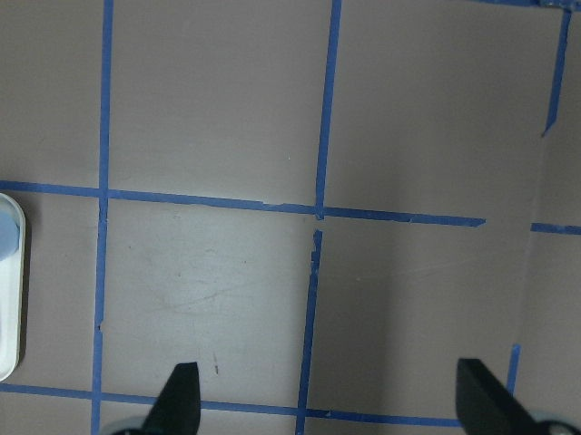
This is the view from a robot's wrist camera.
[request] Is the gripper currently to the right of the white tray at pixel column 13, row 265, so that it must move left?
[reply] Yes
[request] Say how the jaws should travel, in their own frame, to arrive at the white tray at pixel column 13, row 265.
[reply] Left: 32.4 cm / down: 2.8 cm / forward: 30.0 cm
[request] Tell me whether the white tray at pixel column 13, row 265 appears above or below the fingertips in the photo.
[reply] Above
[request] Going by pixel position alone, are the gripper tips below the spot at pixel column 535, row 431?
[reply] No
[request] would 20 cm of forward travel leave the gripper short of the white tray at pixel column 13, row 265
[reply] Yes
